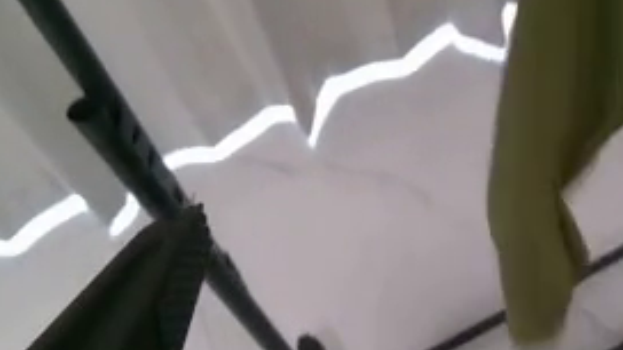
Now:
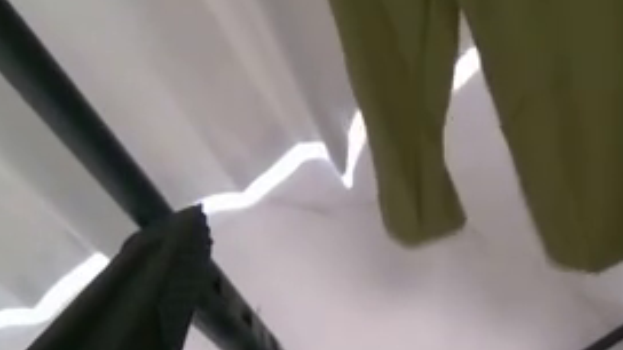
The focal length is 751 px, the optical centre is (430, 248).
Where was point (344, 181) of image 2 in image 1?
[309, 144]
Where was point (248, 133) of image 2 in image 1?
[223, 92]
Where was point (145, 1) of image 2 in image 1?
out of view
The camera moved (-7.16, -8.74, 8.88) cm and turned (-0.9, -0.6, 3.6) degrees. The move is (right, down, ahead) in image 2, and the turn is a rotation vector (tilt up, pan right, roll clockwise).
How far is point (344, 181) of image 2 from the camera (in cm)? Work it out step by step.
Same point in image 1: (309, 144)
Lens distortion: small
Without the rotation = (309, 144) rotated by (0.9, 0.6, -3.6) degrees = (310, 140)
Shift in y = 140 - 181 = -41 px
Pixels from centre = 140 - 248 = -108 px
Depth = (focal length × move down - pixels from centre × move ahead) / shift = (751 × (-8.74) - (-108) × 8.88) / (-41) = (-6563.74 - (-959.04)) / (-41) = -5604.7 / (-41) = 136.7 cm
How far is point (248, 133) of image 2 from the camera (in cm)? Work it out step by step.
Same point in image 1: (223, 92)
Lens distortion: small
Without the rotation = (223, 92) rotated by (0.9, 0.6, -3.6) degrees = (221, 93)
Shift in y = 93 - 133 = -40 px
Pixels from centre = 93 - 248 = -155 px
Depth = (focal length × move down - pixels from centre × move ahead) / shift = (751 × (-8.74) - (-155) × 8.88) / (-40) = (-6563.74 - (-1376.4)) / (-40) = -5187.34 / (-40) = 129.7 cm
